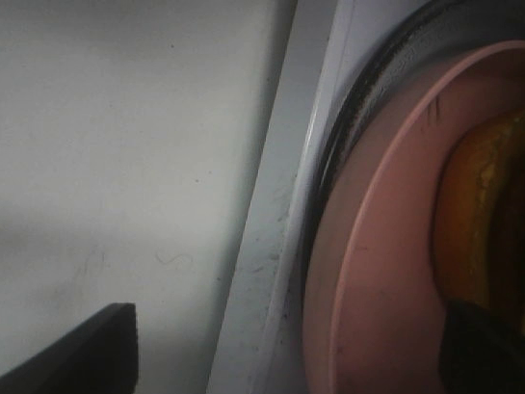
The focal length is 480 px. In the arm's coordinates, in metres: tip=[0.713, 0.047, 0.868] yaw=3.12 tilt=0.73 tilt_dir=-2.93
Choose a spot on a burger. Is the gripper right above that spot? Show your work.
Burger: pixel (502, 212)
Going straight down, the gripper lands at: (147, 262)
Offset right in the image: about 0.127 m
Offset up in the image: about 0.015 m
Image right, in the arm's axes = (cos(yaw), sin(yaw)) = (cos(3.12), sin(3.12)) = (-1.000, 0.022)
Image up, in the arm's axes = (-sin(yaw), cos(yaw)) = (-0.022, -1.000)
Move = offset right * image right + offset up * image up = 0.127 * (-1.000, 0.022) + 0.015 * (-0.022, -1.000) = (-0.127, -0.012) m
Target = tip + move = (0.713, 0.047) + (-0.127, -0.012) = (0.586, 0.035) m
Length of the move = sqrt((-0.127)^2 + (-0.012)^2) = 0.128 m
Lined up (within 0.02 m)? 0.128 >= 0.02, so no
